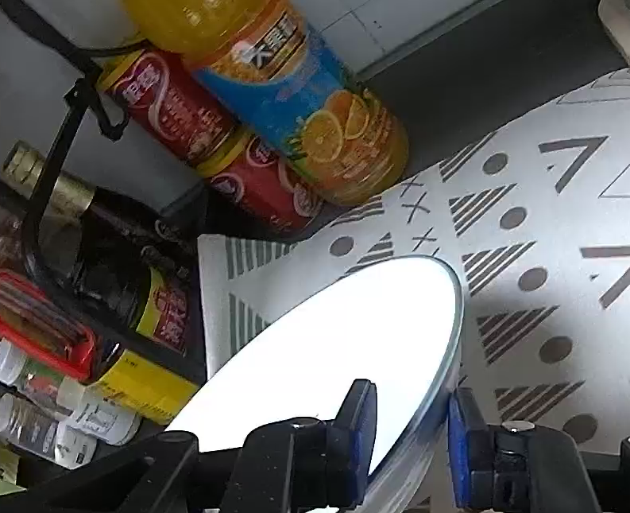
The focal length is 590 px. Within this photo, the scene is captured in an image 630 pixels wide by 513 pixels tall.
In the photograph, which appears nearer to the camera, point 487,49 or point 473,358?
point 473,358

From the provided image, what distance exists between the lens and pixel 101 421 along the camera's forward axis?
44.9 cm

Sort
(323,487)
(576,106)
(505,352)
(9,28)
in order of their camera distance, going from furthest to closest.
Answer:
1. (9,28)
2. (576,106)
3. (505,352)
4. (323,487)

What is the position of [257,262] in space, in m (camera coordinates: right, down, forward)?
(-0.042, 0.004, 0.427)

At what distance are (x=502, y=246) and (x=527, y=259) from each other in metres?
0.020

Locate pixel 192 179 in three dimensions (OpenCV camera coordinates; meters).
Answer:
(-0.107, -0.066, 0.504)

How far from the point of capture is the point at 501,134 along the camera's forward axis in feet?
1.210

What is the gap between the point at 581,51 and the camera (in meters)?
0.359

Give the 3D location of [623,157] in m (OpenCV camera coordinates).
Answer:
(0.173, -0.057, 0.300)

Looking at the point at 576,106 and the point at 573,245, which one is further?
the point at 576,106

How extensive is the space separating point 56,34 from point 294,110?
0.193 meters

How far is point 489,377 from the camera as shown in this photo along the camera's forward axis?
0.294 metres

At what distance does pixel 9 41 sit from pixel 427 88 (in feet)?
1.064

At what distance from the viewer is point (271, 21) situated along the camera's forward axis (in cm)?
33.0

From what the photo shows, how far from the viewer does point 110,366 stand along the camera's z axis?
36.2 centimetres

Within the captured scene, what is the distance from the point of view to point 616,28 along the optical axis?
1.074ft

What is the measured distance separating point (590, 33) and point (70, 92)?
0.370 m

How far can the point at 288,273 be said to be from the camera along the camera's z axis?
0.438 meters

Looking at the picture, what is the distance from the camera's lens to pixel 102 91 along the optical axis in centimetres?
38.8

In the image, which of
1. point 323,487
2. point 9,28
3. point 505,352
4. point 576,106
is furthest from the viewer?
point 9,28

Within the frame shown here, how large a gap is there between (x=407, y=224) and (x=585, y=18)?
0.200 meters

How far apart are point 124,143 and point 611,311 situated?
0.366m

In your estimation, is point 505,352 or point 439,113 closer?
point 505,352
